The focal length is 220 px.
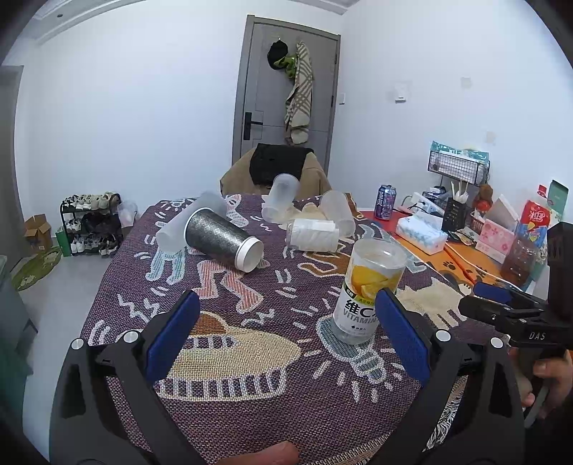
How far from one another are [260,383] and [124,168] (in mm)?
1940

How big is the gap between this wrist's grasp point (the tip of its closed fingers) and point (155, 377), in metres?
0.090

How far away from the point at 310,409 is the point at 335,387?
3.9 cm

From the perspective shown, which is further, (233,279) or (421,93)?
(421,93)

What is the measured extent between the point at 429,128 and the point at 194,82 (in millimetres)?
1684

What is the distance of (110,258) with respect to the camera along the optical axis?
1.439m

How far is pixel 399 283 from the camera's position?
1.235 feet

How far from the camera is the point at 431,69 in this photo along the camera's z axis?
30.02 inches

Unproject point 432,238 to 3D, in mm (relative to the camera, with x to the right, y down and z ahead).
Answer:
(382, 25, 485)

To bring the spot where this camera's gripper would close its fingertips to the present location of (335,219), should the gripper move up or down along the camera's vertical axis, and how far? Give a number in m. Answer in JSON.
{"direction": "up", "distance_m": 0.060}

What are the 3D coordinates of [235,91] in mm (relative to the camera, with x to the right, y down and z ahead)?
(-412, -1119, 1503)

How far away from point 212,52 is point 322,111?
111.8 cm

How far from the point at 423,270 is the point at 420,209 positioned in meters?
0.464

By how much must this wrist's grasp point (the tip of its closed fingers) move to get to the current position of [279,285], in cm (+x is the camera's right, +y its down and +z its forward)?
(-1.1, 5.8, 22.1)

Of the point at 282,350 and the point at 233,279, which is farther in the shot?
the point at 233,279

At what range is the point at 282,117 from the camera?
1.714 m

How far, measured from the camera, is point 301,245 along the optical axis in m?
0.441

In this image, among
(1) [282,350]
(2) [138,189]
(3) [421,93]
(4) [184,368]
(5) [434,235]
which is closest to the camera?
(4) [184,368]

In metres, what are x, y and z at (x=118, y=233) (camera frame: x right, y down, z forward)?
(-1.423, 0.038, 1.467)

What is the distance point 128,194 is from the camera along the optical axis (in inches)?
60.27

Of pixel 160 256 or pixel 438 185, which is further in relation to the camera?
pixel 438 185

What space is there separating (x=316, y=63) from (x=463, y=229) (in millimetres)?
1792

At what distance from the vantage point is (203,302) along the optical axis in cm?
29.6

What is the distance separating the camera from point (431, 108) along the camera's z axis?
2.816ft

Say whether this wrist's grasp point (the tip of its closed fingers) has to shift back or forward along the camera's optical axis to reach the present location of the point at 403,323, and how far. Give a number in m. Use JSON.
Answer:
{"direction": "back", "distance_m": 0.050}

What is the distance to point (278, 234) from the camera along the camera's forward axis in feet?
1.729

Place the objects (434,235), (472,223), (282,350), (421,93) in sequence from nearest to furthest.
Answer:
(282,350)
(434,235)
(472,223)
(421,93)
